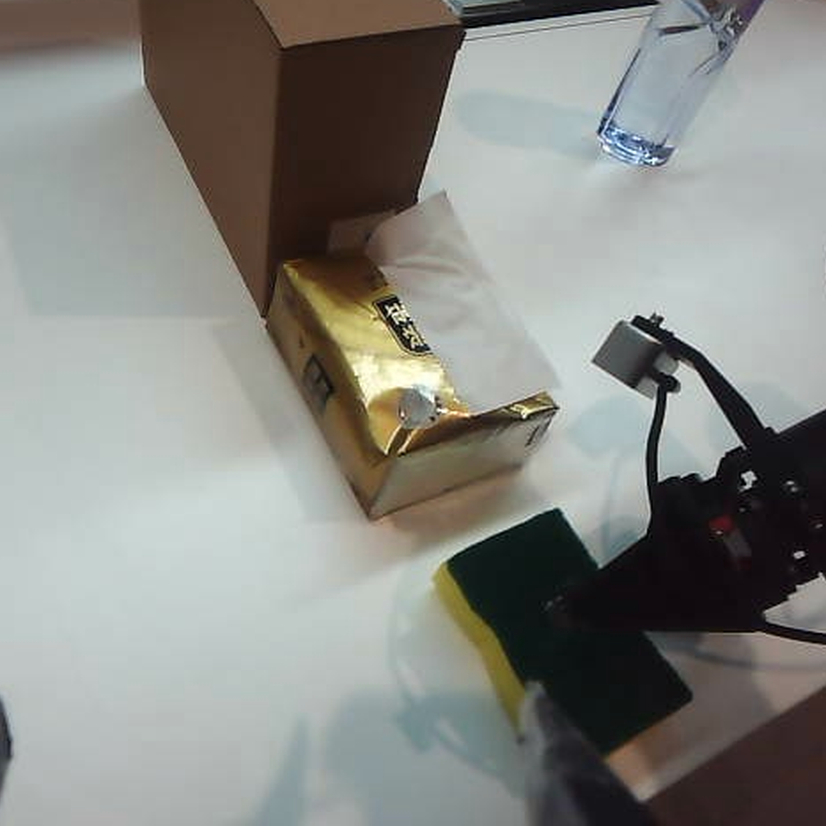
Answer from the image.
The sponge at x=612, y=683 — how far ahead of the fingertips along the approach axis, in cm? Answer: 18.5 centimeters more.
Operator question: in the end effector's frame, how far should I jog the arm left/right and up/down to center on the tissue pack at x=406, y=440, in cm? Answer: Move 3.7 centimeters right and 11.6 centimeters down.
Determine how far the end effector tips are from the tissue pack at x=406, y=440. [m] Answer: 0.281 meters.
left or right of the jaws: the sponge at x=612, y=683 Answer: The sponge at x=612, y=683? right.
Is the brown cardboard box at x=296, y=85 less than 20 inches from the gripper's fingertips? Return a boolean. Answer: True
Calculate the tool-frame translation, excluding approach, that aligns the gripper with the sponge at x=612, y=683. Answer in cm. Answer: Move the gripper 12.5 centimeters right and 19.8 centimeters down.
